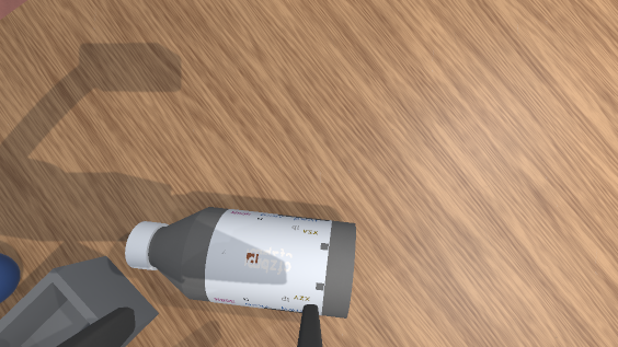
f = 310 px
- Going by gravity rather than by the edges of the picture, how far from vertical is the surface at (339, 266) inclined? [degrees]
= 77
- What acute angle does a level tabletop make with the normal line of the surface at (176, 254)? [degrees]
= 59
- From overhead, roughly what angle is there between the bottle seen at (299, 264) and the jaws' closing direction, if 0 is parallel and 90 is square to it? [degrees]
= 7
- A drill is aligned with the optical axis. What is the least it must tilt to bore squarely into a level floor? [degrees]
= 7
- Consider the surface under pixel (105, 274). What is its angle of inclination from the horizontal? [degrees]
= 90
